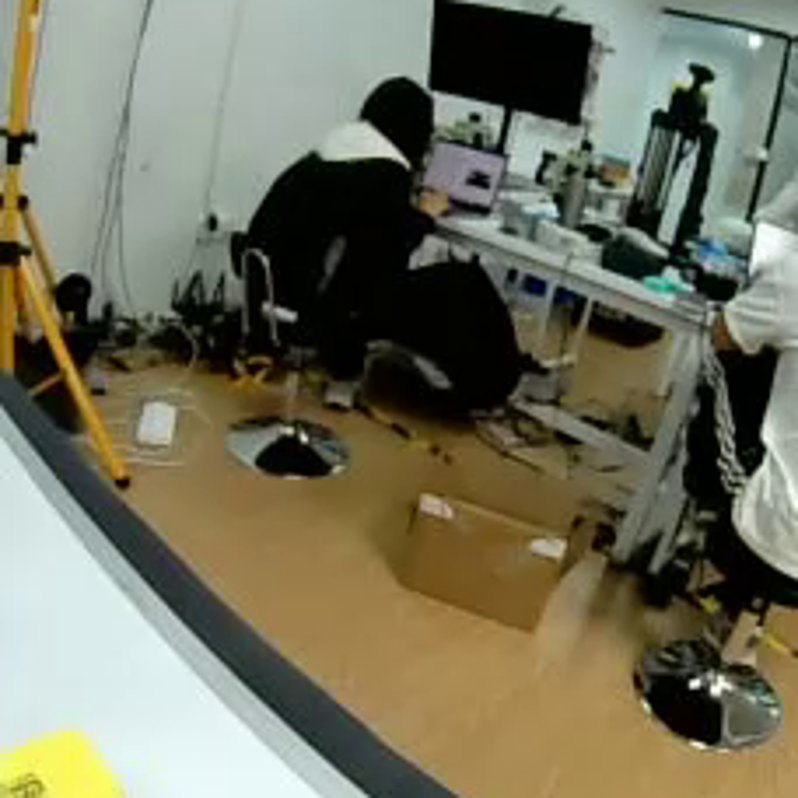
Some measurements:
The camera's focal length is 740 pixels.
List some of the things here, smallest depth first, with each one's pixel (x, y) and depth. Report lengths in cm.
cardboard box: [498, 547]; 156.7 cm
black monitor: [533, 64]; 236.5 cm

